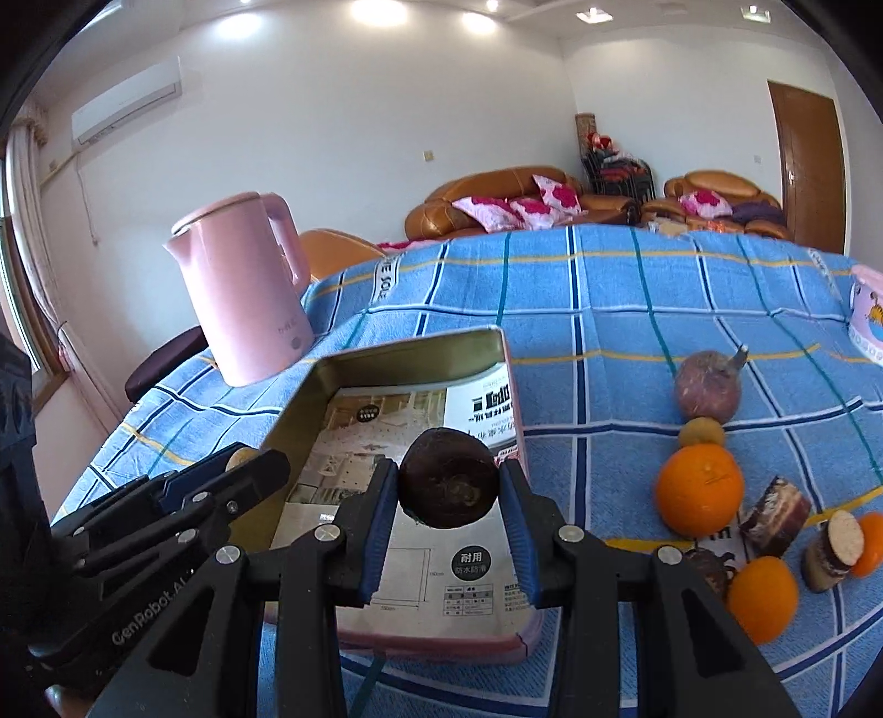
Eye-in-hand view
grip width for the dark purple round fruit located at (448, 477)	0.036 m
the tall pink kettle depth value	0.318 m
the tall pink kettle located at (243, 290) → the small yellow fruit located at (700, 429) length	0.421 m
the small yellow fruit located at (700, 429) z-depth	0.146 m
